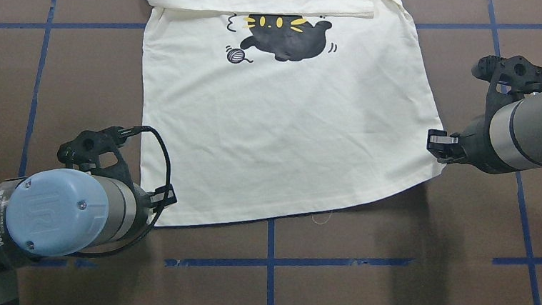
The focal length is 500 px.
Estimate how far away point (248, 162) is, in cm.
81.0
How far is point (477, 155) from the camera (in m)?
0.590
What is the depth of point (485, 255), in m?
0.764
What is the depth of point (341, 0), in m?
0.912
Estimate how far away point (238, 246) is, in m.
0.764
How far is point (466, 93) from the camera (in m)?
0.860
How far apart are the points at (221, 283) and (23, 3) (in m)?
0.605
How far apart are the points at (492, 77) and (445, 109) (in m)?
0.266
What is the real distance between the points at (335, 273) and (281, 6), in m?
0.460
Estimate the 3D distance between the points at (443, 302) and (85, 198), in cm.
55.1
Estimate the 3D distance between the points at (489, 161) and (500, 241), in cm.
26.3
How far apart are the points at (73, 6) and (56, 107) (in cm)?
19.0
